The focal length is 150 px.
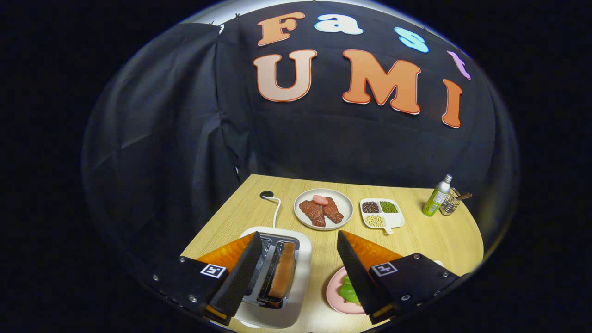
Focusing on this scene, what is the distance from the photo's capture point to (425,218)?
0.41 meters

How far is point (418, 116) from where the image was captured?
0.48m

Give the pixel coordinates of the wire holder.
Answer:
(449, 204)

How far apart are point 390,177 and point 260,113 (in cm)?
77.6

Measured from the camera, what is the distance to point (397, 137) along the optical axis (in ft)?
1.87

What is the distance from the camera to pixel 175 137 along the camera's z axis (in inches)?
19.81

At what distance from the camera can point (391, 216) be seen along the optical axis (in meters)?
0.43

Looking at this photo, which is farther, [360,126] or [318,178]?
[318,178]

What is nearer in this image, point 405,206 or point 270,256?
point 270,256

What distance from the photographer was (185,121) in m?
0.53

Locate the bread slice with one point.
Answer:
(283,270)

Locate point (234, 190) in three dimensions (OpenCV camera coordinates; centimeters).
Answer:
(-41.2, 12.8, 89.4)

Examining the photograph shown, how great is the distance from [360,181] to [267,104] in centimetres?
66.2

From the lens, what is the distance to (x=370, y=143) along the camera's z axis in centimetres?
63.3

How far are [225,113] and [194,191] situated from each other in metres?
0.51

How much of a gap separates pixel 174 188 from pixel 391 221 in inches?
36.64

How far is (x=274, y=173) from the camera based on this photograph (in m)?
0.90

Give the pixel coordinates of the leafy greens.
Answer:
(349, 292)

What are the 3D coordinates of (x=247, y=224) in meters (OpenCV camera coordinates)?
(-0.158, 0.180, 0.415)

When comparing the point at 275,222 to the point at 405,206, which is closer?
the point at 275,222
